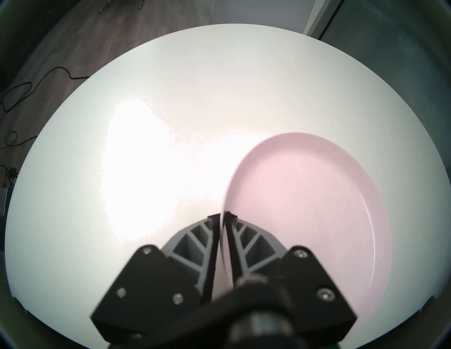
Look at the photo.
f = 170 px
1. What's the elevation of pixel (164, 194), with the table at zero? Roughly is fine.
0 centimeters
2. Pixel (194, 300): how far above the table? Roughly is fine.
8 centimeters
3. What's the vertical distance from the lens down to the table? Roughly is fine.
14 centimeters
